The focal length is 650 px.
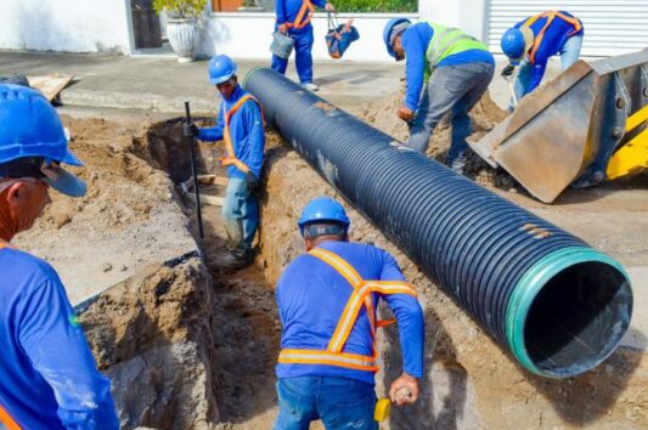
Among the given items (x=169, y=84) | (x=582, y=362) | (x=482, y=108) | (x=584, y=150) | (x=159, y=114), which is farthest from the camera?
(x=169, y=84)

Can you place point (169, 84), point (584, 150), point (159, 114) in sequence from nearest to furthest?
point (584, 150) → point (159, 114) → point (169, 84)

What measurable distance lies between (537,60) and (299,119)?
2767 millimetres

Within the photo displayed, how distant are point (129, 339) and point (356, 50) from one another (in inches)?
391

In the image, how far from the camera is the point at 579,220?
4870 millimetres

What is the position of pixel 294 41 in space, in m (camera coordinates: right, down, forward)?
(-0.40, -2.43, 9.34)

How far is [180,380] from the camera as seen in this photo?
12.7 feet

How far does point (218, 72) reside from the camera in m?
5.62

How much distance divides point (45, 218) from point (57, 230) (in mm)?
241

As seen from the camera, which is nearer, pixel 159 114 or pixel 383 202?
pixel 383 202

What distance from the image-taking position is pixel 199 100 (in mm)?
8972

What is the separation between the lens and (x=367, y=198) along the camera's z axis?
4415 millimetres

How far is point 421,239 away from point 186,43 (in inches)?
398

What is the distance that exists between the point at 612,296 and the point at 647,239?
1.72m

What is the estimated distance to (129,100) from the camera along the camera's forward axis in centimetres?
964

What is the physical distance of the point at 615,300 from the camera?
2886mm

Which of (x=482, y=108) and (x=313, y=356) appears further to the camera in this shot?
(x=482, y=108)

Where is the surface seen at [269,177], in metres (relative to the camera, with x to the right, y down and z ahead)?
(-0.53, -0.36, 6.40)

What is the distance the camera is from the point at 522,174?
211 inches

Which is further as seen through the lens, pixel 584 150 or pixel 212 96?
pixel 212 96

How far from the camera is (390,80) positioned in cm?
1030

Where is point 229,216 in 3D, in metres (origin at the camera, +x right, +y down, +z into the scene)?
(-0.91, 0.02, 6.34)

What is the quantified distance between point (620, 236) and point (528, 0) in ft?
25.7
